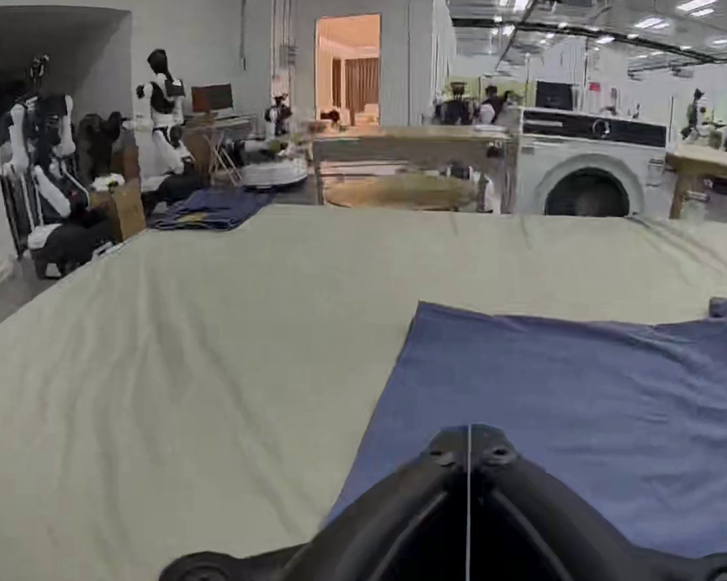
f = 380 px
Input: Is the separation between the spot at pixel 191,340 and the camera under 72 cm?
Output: yes
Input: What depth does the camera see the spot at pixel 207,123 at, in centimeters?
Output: 441.5 cm from the camera.
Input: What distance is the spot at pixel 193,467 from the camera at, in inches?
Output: The camera is 12.0 in from the spot at pixel 193,467.
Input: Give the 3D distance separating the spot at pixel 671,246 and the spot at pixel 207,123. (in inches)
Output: About 200.7 in.
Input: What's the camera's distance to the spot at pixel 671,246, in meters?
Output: Close to 0.635 m.
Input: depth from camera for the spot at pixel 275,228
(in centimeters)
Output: 89.0 cm from the camera.
